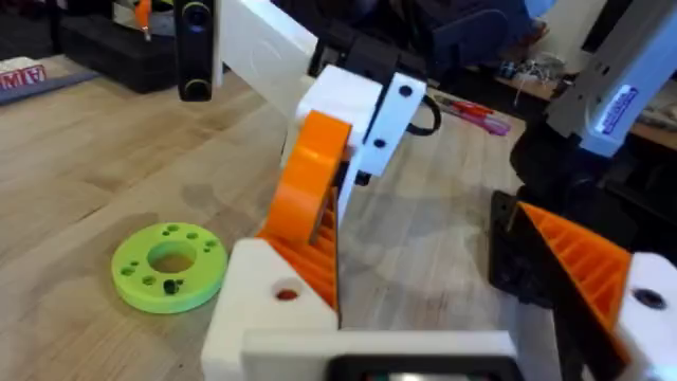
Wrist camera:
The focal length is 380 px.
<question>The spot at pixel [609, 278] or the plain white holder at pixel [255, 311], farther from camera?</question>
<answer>the spot at pixel [609, 278]</answer>
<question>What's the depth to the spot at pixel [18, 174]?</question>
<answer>About 0.385 meters.</answer>
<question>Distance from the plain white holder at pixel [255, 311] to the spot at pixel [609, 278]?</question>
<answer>Just about 0.108 meters.</answer>
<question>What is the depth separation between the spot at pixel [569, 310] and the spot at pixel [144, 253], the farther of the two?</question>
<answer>Around 0.199 meters, I think.</answer>
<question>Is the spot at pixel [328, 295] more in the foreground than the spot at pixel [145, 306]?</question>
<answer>yep</answer>
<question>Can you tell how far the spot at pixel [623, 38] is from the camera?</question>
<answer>About 0.354 meters.</answer>
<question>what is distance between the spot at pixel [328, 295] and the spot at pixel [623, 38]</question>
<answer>About 0.401 meters.</answer>
